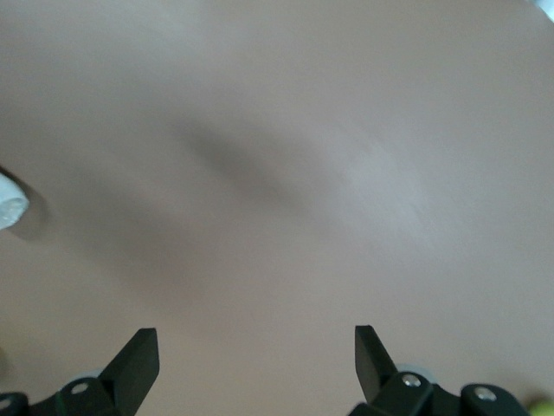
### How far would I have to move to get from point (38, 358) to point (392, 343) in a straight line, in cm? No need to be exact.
53 centimeters

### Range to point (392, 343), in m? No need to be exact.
0.45 meters

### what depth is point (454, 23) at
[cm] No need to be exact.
38 centimeters

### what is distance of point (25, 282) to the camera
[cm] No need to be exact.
50 centimeters

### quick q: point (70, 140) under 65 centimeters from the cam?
yes

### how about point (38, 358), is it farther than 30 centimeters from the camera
yes

